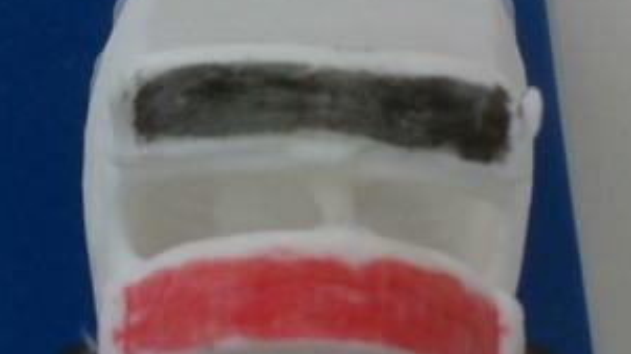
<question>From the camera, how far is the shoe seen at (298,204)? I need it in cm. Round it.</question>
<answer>10</answer>
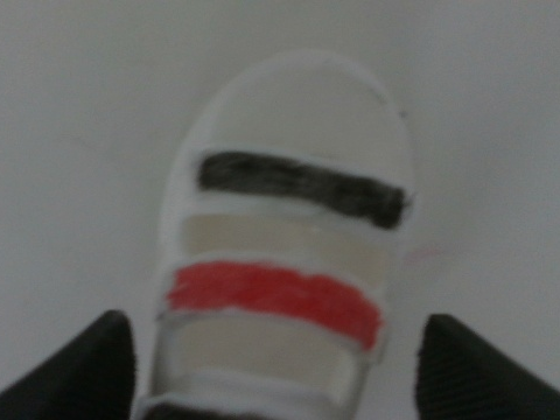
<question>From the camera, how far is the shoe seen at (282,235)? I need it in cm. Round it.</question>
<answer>11</answer>
